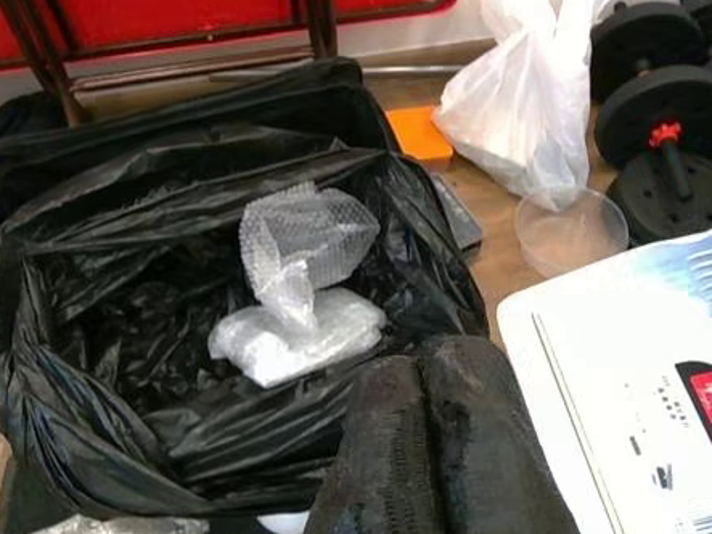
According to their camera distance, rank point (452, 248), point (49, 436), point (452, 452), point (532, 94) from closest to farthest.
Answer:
point (452, 452)
point (49, 436)
point (452, 248)
point (532, 94)

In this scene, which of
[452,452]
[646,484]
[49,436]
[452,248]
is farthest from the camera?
[452,248]

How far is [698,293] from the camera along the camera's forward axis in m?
0.419

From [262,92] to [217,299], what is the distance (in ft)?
0.882

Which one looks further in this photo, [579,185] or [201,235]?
[579,185]

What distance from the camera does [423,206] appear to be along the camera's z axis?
75.4cm

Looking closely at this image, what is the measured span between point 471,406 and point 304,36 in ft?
3.469

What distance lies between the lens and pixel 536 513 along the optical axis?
0.062m

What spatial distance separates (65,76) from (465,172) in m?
0.648

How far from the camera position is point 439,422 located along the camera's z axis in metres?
0.075

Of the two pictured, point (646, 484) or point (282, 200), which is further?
point (282, 200)

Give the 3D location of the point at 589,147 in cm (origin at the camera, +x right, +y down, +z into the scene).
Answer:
(40.5, -20.8, 111.8)

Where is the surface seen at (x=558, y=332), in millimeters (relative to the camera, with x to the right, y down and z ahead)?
(141, 45, 450)

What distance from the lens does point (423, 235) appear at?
0.747 meters

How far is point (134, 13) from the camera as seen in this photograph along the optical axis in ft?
3.199

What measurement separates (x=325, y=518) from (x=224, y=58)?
3.528 feet

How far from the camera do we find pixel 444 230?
753 mm

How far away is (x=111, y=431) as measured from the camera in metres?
0.651

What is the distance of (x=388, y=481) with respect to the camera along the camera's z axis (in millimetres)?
67

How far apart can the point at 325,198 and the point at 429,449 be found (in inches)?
25.77

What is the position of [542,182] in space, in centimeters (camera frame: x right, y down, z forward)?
(30.1, -13.6, 104.1)

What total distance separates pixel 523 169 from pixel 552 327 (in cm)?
64.8

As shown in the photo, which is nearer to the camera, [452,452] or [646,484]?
[452,452]
